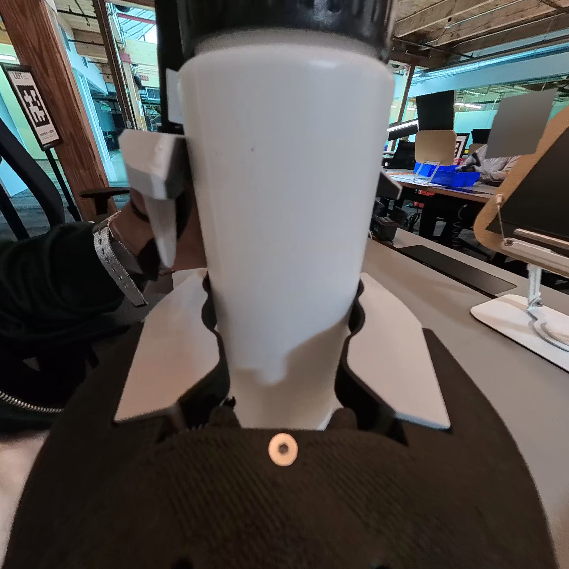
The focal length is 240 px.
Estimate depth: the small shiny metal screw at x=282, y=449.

0.053 m

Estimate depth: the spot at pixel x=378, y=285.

0.114 m

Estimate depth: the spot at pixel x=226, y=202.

0.078 m

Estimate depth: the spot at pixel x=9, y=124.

3.938 m

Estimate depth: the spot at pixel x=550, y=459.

0.234 m

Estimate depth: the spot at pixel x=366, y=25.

0.061 m

